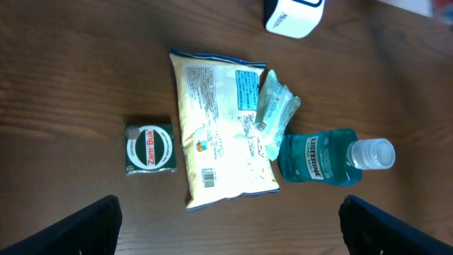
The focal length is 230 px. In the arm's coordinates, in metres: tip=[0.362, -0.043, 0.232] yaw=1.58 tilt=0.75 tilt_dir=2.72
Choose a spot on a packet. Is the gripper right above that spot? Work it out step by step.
Packet: pixel (279, 103)
Where the gripper would land: (164, 185)
Offset right in the picture ≈ 0.162 m
Offset up in the picture ≈ 0.125 m
Picture right, in the arm's axes = (cos(yaw), sin(yaw)) = (cos(1.58), sin(1.58)) = (-0.009, 1.000)
Picture up, in the arm's axes = (-sin(yaw), cos(yaw)) = (-1.000, -0.009)
Move = offset right * picture right + offset up * picture up = 0.162 * (-0.009, 1.000) + 0.125 * (-1.000, -0.009) = (-0.126, 0.161) m
Target = tip + move = (0.362, -0.043) + (-0.126, 0.161) = (0.236, 0.118) m
Distance to move = sqrt((-0.126)^2 + 0.161^2) = 0.204 m
Lined up (within 0.02 m)? 0.204 >= 0.02, so no
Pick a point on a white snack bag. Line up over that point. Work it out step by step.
White snack bag: pixel (230, 173)
Where the gripper would land: (164, 185)
Offset right in the picture ≈ 0.078 m
Offset up in the picture ≈ 0.017 m
Picture right, in the arm's axes = (cos(yaw), sin(yaw)) = (cos(1.58), sin(1.58)) = (-0.009, 1.000)
Picture up, in the arm's axes = (-sin(yaw), cos(yaw)) = (-1.000, -0.009)
Move = offset right * picture right + offset up * picture up = 0.078 * (-0.009, 1.000) + 0.017 * (-1.000, -0.009) = (-0.018, 0.078) m
Target = tip + move = (0.362, -0.043) + (-0.018, 0.078) = (0.344, 0.035) m
Distance to move = sqrt((-0.018)^2 + 0.078^2) = 0.080 m
Lined up before the move (within 0.02 m)? 0.080 >= 0.02, so no
